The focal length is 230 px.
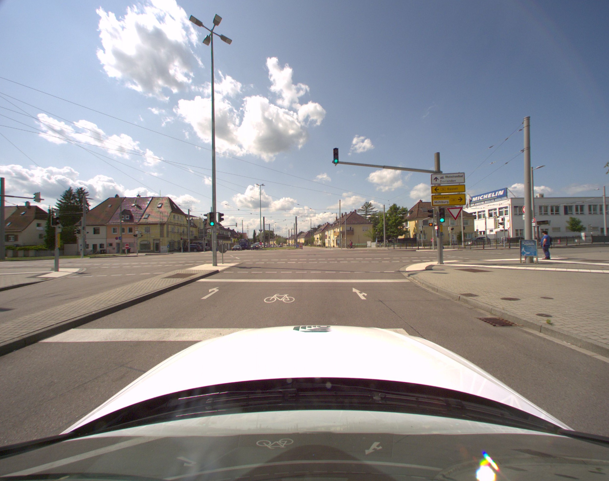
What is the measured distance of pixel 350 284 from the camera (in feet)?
26.2

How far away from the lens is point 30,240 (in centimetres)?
4886

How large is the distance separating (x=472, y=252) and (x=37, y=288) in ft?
90.6

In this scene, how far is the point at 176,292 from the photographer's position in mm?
6771

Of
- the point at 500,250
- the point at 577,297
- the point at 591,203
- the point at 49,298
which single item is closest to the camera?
the point at 577,297

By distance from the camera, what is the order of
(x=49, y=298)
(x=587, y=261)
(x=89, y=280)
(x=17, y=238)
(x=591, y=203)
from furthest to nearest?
(x=591, y=203)
(x=17, y=238)
(x=587, y=261)
(x=89, y=280)
(x=49, y=298)

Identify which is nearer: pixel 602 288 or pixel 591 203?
pixel 602 288

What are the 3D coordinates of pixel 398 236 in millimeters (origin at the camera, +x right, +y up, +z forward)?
(19229, 470, 48910)

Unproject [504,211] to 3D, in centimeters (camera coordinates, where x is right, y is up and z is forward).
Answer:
(4505, 633, 5239)

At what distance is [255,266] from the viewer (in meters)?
13.3

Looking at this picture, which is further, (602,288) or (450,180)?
(450,180)

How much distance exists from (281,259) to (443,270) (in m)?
10.7

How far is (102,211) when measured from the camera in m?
50.5

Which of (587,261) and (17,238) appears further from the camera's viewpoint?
(17,238)

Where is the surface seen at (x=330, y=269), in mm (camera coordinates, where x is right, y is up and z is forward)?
(1121, -1547, 11713)

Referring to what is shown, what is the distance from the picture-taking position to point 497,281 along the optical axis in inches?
288

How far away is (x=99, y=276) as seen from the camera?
35.7ft

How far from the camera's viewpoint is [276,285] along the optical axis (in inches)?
304

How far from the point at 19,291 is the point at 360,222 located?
61203 millimetres

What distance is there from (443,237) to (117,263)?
53.4 meters

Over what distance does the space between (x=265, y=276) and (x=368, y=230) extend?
44968mm

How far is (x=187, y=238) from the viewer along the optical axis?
57.4m

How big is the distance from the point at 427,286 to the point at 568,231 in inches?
2759
